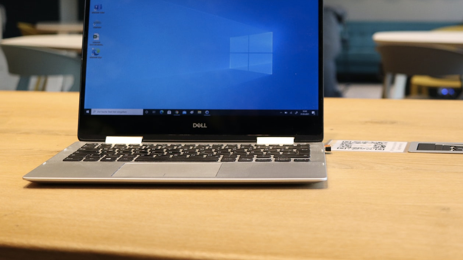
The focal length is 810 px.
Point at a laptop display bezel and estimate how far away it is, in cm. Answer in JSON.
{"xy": [210, 122], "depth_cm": 96.4}
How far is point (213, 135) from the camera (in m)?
0.959
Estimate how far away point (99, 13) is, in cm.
98.5
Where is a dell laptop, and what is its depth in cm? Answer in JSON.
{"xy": [197, 84], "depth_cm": 96.9}
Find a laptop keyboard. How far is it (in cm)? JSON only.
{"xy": [189, 153], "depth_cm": 90.2}
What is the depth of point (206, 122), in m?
0.965
